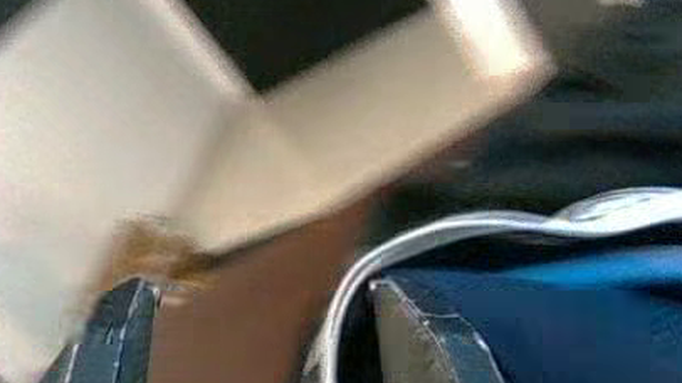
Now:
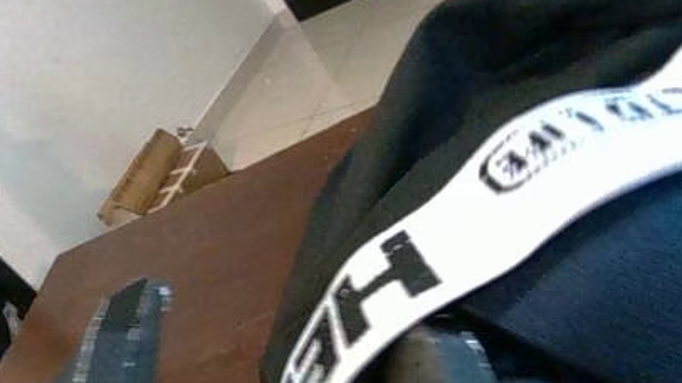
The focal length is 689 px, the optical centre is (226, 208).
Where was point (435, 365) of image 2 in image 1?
on the gripper
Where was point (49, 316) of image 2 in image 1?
out of view
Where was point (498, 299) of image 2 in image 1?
on the gripper
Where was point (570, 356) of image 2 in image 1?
on the gripper
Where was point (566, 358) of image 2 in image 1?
on the gripper
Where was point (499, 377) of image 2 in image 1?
on the gripper
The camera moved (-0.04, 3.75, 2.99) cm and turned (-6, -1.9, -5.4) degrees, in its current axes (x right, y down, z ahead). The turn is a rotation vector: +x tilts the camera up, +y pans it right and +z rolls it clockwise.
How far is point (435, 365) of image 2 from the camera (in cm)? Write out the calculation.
Same point in image 1: it moves with the camera, so can't triangulate
Depth ≈ 8.0 cm
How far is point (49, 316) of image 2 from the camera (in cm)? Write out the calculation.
Same point in image 1: out of view, so can't triangulate
Depth ≈ 76.6 cm
